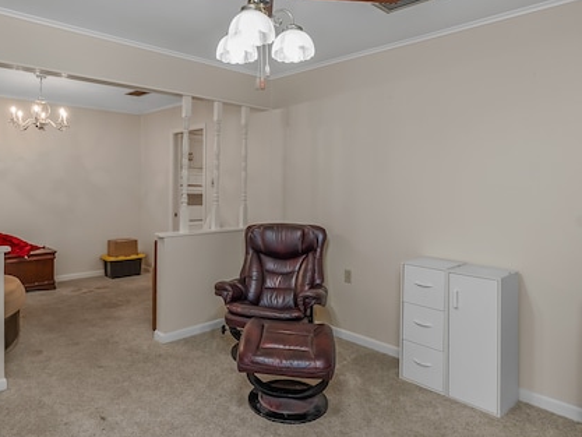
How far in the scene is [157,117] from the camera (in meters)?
6.14

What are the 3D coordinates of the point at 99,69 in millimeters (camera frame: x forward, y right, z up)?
(3049, -1496, 1166)

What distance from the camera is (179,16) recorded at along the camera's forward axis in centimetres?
272

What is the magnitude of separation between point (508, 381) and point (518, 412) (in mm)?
183

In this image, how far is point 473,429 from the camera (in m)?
2.59

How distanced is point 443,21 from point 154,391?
323 centimetres

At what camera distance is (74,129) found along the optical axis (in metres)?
5.68

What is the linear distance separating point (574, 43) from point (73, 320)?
15.2ft

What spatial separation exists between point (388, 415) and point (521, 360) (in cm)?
99

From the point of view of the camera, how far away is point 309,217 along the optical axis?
13.7ft

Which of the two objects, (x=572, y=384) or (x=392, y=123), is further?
(x=392, y=123)

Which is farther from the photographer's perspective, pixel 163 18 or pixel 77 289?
pixel 77 289

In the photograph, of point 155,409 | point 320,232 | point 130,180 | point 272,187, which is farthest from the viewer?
point 130,180

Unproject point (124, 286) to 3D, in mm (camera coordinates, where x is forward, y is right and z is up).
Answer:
(5429, -2231, -906)

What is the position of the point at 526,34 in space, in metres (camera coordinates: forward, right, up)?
(2.82, 1.52, 1.21)

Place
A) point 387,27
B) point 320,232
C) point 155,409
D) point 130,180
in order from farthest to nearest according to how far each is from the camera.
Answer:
point 130,180 → point 320,232 → point 387,27 → point 155,409

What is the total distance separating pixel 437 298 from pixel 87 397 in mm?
2392

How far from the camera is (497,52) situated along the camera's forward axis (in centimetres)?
295

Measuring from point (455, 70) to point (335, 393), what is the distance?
2.44 meters

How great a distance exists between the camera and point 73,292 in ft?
16.7

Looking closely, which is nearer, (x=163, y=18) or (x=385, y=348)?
(x=163, y=18)

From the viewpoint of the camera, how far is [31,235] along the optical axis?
213 inches

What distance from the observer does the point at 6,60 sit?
8.43 ft
